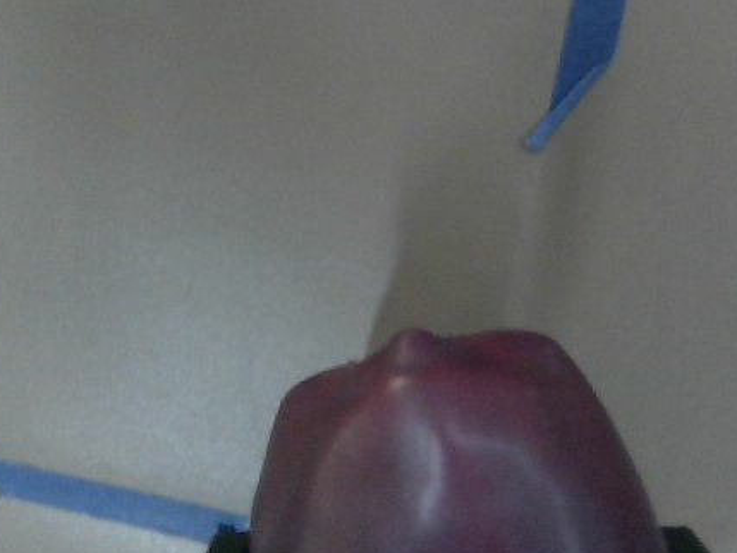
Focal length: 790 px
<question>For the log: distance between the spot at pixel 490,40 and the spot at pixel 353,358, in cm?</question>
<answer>roughly 7.2 cm</answer>
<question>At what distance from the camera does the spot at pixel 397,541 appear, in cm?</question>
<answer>roughly 13.5 cm</answer>
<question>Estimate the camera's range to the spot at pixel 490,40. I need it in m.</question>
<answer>roughly 0.150 m</answer>
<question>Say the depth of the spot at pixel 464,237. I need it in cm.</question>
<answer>roughly 16.1 cm</answer>
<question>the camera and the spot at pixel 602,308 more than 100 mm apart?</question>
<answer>yes</answer>
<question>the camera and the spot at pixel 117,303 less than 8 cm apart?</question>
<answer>no</answer>
